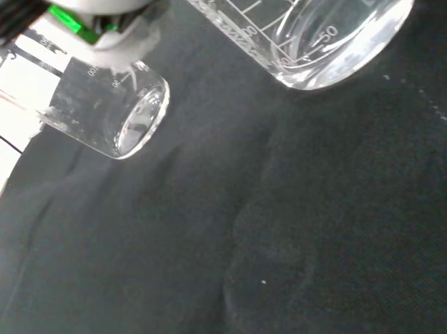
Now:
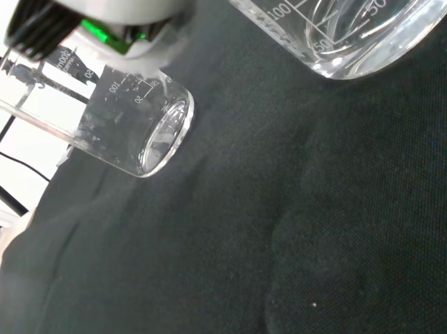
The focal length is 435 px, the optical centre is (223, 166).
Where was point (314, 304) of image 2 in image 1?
[263, 281]
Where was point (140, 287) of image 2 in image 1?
[115, 262]
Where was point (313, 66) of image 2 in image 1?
[276, 77]
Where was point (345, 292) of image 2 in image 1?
[288, 272]
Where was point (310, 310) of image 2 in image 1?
[260, 286]
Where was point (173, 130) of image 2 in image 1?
[149, 114]
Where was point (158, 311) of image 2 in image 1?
[131, 283]
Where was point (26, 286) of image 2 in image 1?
[0, 256]
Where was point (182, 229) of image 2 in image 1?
[154, 211]
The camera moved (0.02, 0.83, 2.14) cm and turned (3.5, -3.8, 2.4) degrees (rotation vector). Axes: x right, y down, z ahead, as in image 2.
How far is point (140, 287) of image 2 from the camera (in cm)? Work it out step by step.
Match in image 1: (115, 262)
Lens distortion: small
With the camera's turn undone = (115, 262) rotated by (-3.5, 3.8, -2.4) degrees = (148, 293)
Shift in x = 148 − 140 = 8 px, too small to triangulate
Depth by eye ≈ 19.7 cm
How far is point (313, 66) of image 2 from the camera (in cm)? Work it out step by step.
Match in image 1: (276, 77)
Lens distortion: small
With the camera's turn undone = (276, 77) rotated by (-3.5, 3.8, -2.4) degrees = (302, 101)
Shift in y = 101 − 66 = 35 px
Pixels from centre = 101 − 166 = -65 px
Depth = (focal length × move down − pixels from centre × move ahead) ÷ shift = (435 × 0.83 − (-65) × 2.14) ÷ 35 = (361.05 − (-139.1)) ÷ 35 = 500.15 ÷ 35 = 14.3 cm
